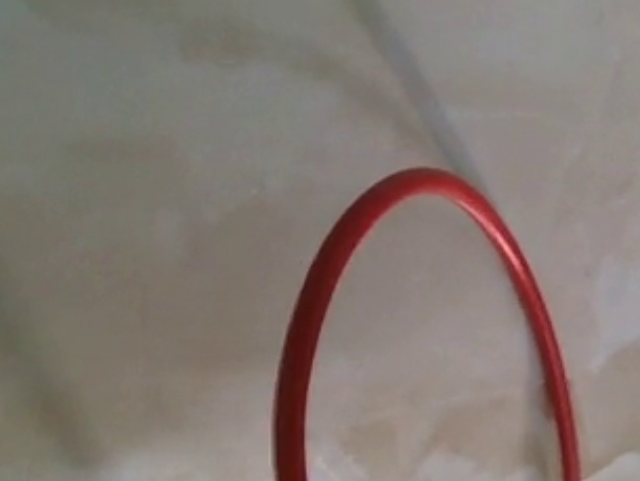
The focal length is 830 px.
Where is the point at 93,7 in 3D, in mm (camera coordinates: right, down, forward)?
(-25, -25, 92)

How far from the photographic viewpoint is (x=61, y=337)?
99 millimetres

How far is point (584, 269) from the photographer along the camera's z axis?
0.13 m

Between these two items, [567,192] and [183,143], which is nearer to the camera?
[183,143]

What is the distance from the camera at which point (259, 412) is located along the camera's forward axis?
0.370 feet

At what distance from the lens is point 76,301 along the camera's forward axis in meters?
0.10

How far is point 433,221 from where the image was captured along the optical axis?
0.12m

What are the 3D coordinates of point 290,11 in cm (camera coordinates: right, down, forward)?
(-0.3, -2.8, 10.2)

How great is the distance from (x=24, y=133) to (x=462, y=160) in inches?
2.32

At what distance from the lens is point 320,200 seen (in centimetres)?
11.0

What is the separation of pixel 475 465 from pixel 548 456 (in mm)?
16

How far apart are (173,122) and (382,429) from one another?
0.06m

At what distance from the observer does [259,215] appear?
10.6 centimetres

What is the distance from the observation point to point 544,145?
12.5 centimetres

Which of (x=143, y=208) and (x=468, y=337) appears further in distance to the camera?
(x=468, y=337)

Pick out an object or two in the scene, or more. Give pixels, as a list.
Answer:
- red cable (315, 328)

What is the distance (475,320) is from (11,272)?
0.220 feet
